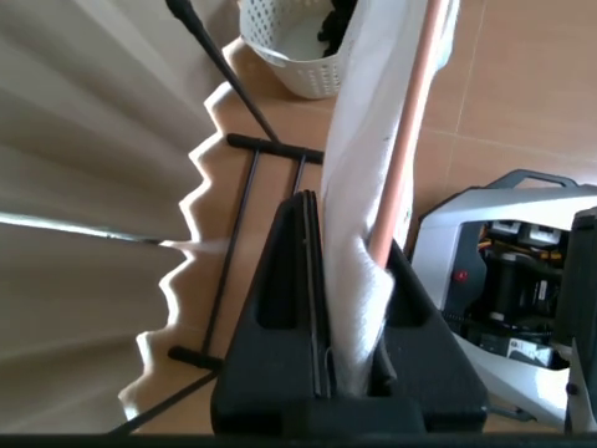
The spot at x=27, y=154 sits 772mm from the camera.
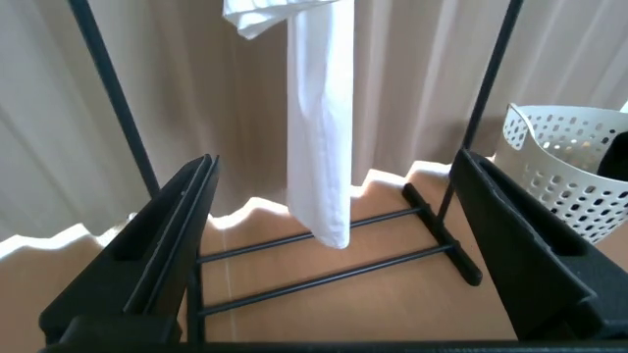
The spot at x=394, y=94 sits 1023mm from the camera.
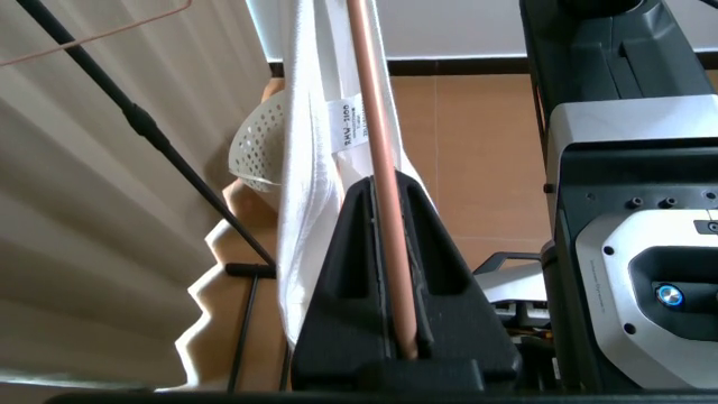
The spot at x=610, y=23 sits 405mm from the camera.
